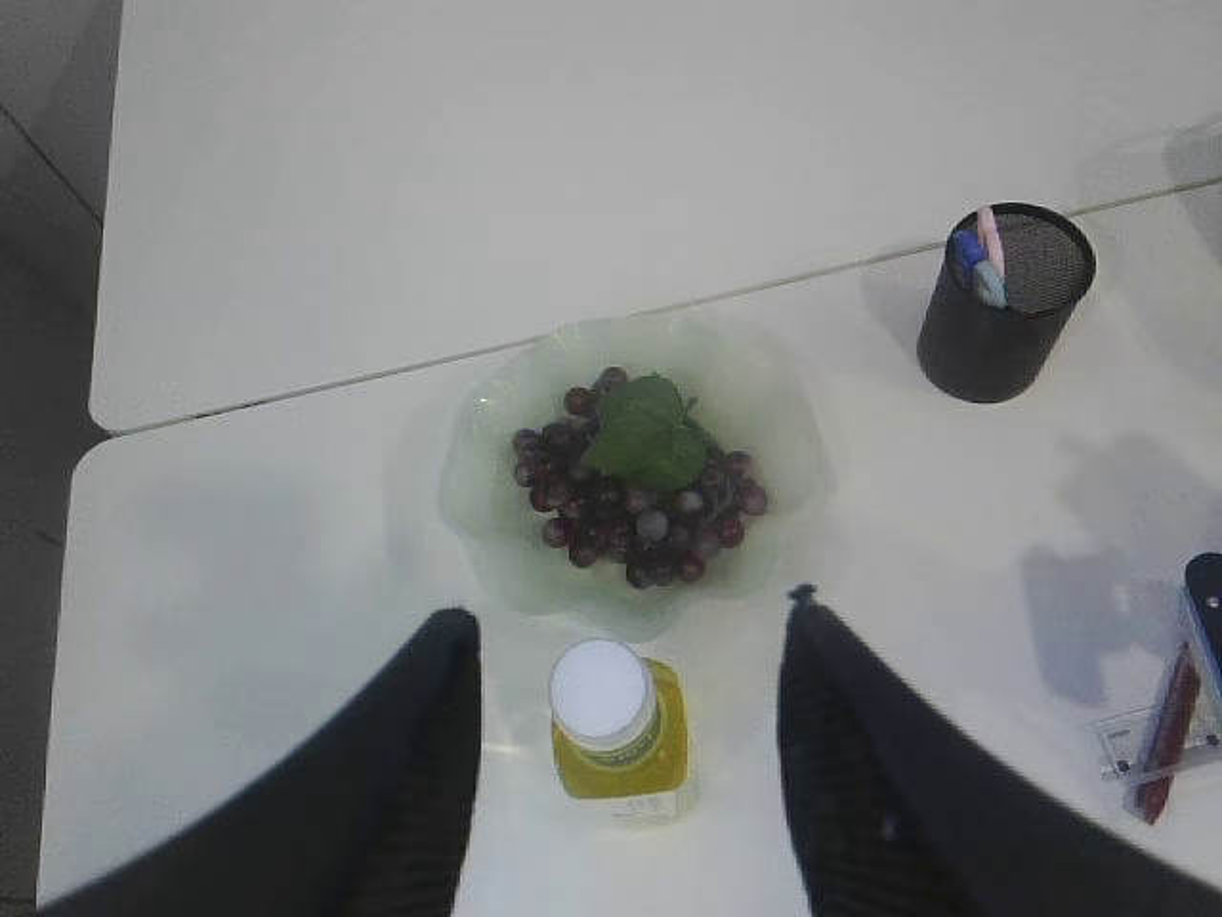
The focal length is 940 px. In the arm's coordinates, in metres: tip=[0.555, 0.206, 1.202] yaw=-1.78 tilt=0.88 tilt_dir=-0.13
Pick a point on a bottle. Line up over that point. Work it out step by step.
Bottle: pixel (621, 749)
Spot straight below the gripper: (696, 886)
Offset right in the image ≈ -0.024 m
Offset up in the image ≈ 0.037 m
Image right, in the arm's axes = (cos(yaw), sin(yaw)) = (cos(-1.78), sin(-1.78)) = (-0.208, -0.978)
Image up, in the arm's axes = (-sin(yaw), cos(yaw)) = (0.978, -0.208)
Move = offset right × image right + offset up × image up = -0.024 × (-0.208, -0.978) + 0.037 × (0.978, -0.208) = (0.041, 0.016) m
Goal = tip + move = (0.555, 0.206) + (0.041, 0.016) = (0.596, 0.222) m
Distance to move = √(0.041² + 0.016²) = 0.044 m
Lined up to begin with (within 0.02 m)? 0.044 ≥ 0.02, so no
